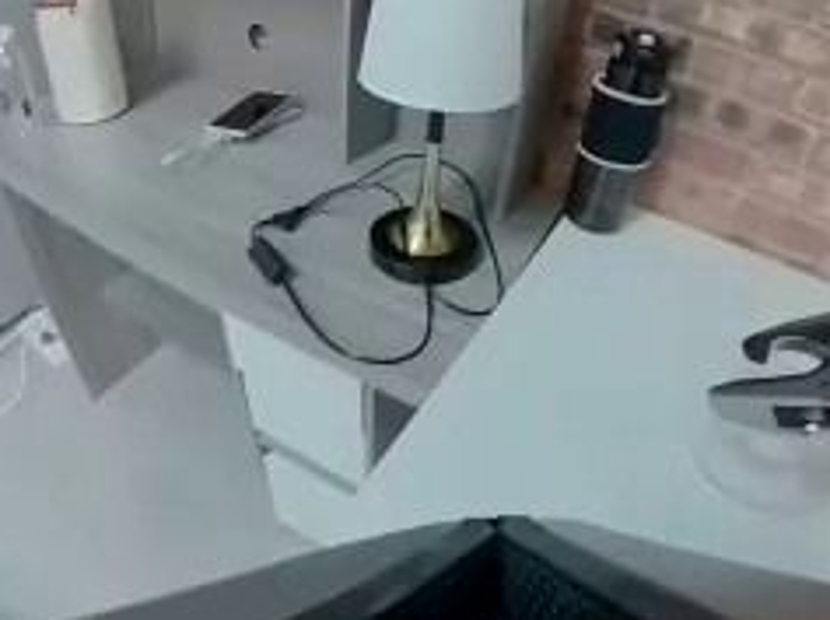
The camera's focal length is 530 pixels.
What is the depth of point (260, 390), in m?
0.665
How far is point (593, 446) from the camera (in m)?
0.431
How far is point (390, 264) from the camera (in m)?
0.583
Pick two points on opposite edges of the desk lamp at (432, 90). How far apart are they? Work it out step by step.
Actual span ≈ 14.4 cm
Opposite edges: (357, 80), (513, 101)
Span in pixels = √((513 - 357)² + (101 - 80)²) = 157 px
